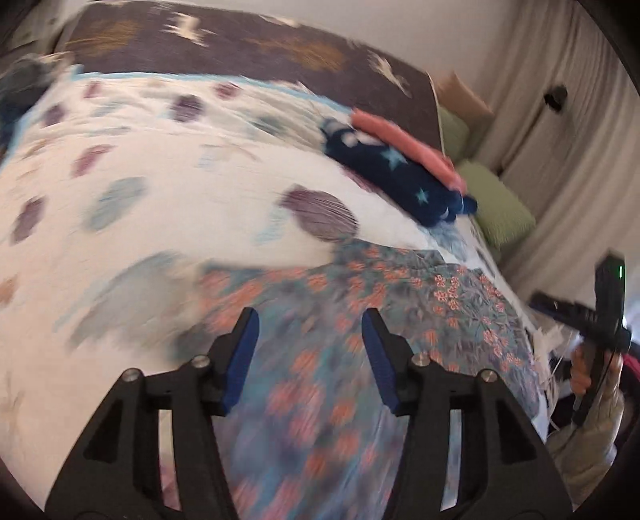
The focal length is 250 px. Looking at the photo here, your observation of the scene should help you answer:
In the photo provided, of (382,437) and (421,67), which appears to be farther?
(421,67)

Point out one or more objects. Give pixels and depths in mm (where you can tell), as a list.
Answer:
- curtain (560, 119)
- floral garment (320, 320): 200 mm
- brown patterned headboard (248, 48): 691 mm

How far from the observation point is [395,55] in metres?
0.95

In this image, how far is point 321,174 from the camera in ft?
1.33

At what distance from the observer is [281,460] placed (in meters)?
0.11

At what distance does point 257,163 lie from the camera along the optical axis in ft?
1.21

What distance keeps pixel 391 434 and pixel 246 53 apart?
1096mm

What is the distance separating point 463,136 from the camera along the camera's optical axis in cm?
113.2

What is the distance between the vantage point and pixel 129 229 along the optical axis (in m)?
0.21

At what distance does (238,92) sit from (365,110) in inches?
20.14

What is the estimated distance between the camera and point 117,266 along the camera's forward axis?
17.8cm

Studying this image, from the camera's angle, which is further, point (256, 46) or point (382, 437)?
point (256, 46)

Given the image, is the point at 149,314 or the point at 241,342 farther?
the point at 149,314

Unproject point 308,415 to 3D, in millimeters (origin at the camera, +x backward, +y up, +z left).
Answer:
(-141, -111, 1)

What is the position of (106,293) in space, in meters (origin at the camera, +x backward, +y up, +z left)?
(-0.157, -0.035, 0.176)

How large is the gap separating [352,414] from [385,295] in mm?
126

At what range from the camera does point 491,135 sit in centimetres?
107.0

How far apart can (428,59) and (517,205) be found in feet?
3.11
